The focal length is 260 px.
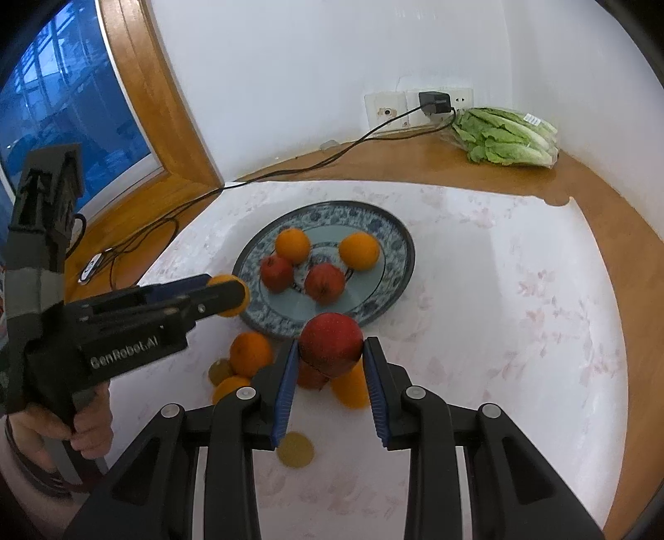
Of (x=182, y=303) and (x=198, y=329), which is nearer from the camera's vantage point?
(x=182, y=303)

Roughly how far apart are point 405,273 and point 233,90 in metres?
0.45

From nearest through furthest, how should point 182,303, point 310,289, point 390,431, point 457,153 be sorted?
point 390,431 → point 182,303 → point 310,289 → point 457,153

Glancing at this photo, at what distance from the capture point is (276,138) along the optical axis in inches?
17.62

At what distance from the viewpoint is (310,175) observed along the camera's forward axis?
409 millimetres

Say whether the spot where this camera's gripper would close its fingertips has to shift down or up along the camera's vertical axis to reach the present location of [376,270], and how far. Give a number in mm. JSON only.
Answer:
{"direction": "up", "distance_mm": 43}

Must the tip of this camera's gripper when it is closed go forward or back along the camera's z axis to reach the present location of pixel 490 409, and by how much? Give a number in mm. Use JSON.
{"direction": "back", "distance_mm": 67}

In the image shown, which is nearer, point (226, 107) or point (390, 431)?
point (390, 431)

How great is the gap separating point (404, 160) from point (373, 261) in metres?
0.26

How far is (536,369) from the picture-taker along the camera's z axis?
133 millimetres

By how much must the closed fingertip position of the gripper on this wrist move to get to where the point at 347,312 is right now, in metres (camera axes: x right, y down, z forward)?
(0.011, -0.010, 0.073)

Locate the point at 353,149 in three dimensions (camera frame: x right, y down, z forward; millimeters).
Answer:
(40, -245, 443)

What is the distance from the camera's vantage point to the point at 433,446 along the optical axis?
0.05 metres

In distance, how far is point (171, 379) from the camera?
19.6 cm

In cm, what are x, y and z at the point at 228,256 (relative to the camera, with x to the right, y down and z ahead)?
(-12.8, -2.8, 29.7)

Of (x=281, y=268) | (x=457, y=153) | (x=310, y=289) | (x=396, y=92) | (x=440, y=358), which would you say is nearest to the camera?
(x=440, y=358)

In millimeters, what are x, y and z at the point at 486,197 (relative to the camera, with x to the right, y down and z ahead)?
(193, -101, 267)

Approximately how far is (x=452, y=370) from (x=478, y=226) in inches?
6.38

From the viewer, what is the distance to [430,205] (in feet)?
0.92

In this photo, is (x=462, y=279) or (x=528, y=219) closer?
(x=462, y=279)

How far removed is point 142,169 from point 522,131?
815 millimetres

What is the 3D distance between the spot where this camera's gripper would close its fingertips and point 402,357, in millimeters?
69

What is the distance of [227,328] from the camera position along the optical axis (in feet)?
0.74

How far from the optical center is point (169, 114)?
1.082 feet

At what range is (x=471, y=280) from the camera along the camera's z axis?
0.656ft

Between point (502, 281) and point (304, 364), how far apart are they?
0.18 meters

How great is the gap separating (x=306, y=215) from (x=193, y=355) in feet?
0.65
